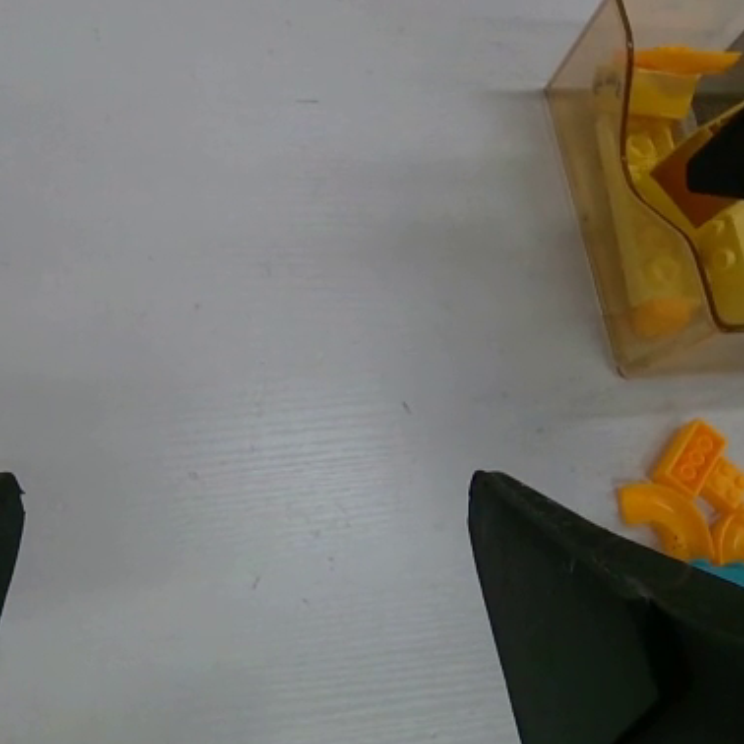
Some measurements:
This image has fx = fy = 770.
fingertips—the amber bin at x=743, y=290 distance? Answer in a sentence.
Distance is 26.2 cm.
